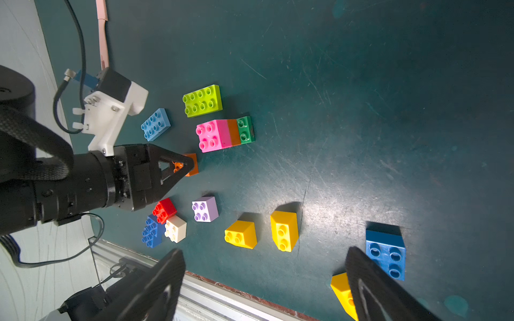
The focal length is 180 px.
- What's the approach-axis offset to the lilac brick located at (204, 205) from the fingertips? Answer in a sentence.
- The remaining forward travel before the fingers are even with the lilac brick located at (204, 205) is 15.4cm.
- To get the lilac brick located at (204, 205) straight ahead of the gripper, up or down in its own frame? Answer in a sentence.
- To aim directly at the lilac brick located at (204, 205), the end effector must shift, in its own frame, down.
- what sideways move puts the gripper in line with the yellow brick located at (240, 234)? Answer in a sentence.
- The lateral move that lines the hand up with the yellow brick located at (240, 234) is 2.8cm left.
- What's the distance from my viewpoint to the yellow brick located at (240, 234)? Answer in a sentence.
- From the viewpoint of this photo, the yellow brick located at (240, 234) is 24.0cm away.
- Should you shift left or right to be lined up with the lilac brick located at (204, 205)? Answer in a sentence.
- Compared with the jaws, the lilac brick located at (204, 205) is off to the left.
